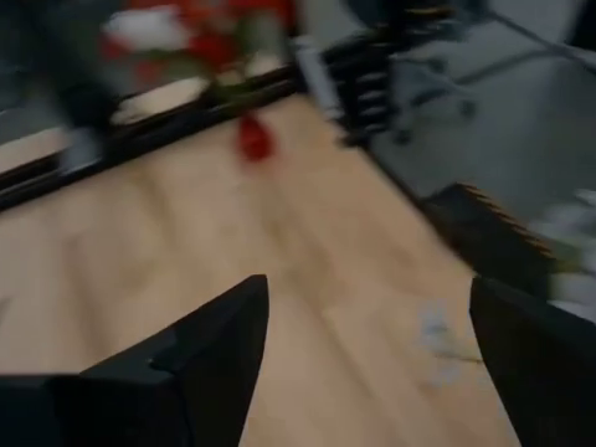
What left/right and up/down correction puts the white tulip at (145,30) dead ahead of the jaws? Round it.

21 centimeters to the left and 11 centimeters up

How far does the TCP still need to travel forward to reach the level of the white tulip at (145,30)? Round it.

Approximately 35 centimeters

